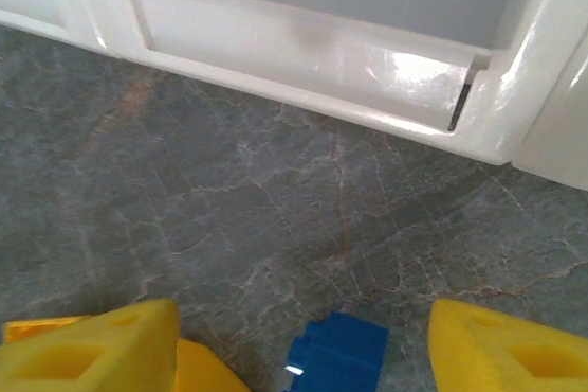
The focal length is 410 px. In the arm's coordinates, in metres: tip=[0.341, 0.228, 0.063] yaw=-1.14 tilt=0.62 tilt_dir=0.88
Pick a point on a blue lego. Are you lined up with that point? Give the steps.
Blue lego: at (333, 371)
Spot straight below the gripper: (345, 282)
Error right in the image ≈ 0.002 m
Error up in the image ≈ -0.017 m
Image right, in the arm's axes = (cos(yaw), sin(yaw)) = (cos(-1.14), sin(-1.14)) = (0.418, -0.909)
Image up, in the arm's axes = (-sin(yaw), cos(yaw)) = (0.909, 0.418)
Move = error right · image right + error up · image up = 0.002 · (0.418, -0.909) + (-0.017) · (0.909, 0.418) = (-0.015, -0.009) m
Goal = tip + move = (0.341, 0.228) + (-0.015, -0.009) = (0.326, 0.219) m
Distance to move = √((-0.015)² + (-0.009)²) = 0.017 m
Lined up (within 0.02 m)? 0.017 < 0.02, so yes
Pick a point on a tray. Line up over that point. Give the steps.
Tray: at (310, 51)
Spot straight below the gripper: (345, 282)
Error right in the image ≈ 0.001 m
Error up in the image ≈ 0.064 m
Image right, in the arm's axes = (cos(yaw), sin(yaw)) = (cos(-1.14), sin(-1.14)) = (0.418, -0.909)
Image up, in the arm's axes = (-sin(yaw), cos(yaw)) = (0.909, 0.418)
Move = error right · image right + error up · image up = 0.001 · (0.418, -0.909) + 0.064 · (0.909, 0.418) = (0.059, 0.026) m
Goal = tip + move = (0.341, 0.228) + (0.059, 0.026) = (0.400, 0.254) m
Distance to move = √(0.059² + 0.026²) = 0.064 m
Already lined up (within 0.02 m)? 0.064 ≥ 0.02, so no
